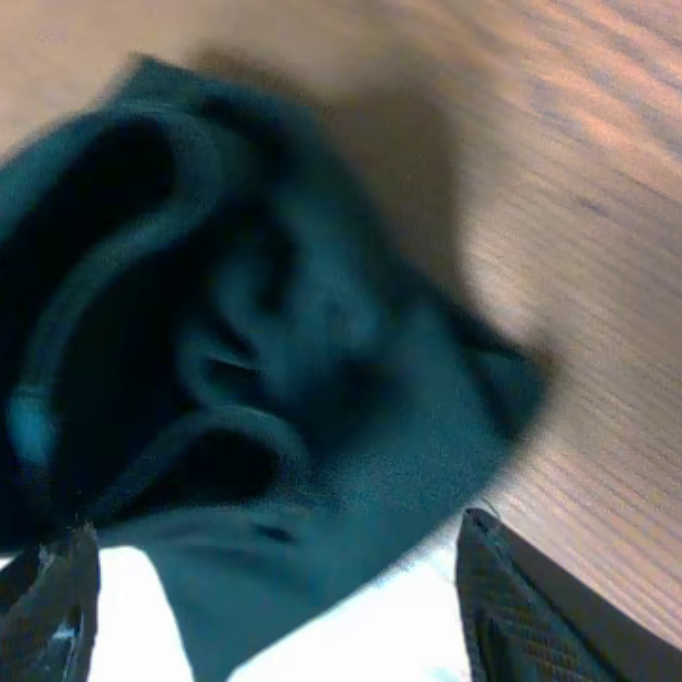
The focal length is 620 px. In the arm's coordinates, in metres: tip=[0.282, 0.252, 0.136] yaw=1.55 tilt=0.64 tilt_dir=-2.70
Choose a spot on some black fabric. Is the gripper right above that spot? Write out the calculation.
Black fabric: at (209, 385)
Where the gripper would land: (384, 488)
Gap right in the picture ~ -0.059 m
Gap up in the picture ~ 0.034 m
Picture right, in the arm's axes = (cos(yaw), sin(yaw)) = (cos(1.55), sin(1.55)) = (0.021, 1.000)
Picture up, in the arm's axes = (-sin(yaw), cos(yaw)) = (-1.000, 0.021)
Move = gap right * picture right + gap up * picture up = -0.059 * (0.021, 1.000) + 0.034 * (-1.000, 0.021) = (-0.035, -0.058) m
Target = tip + move = (0.282, 0.252) + (-0.035, -0.058) = (0.247, 0.194) m
Distance to move = sqrt((-0.035)**2 + (-0.058)**2) = 0.068 m
Lined up (within 0.02 m)? 0.068 >= 0.02, so no
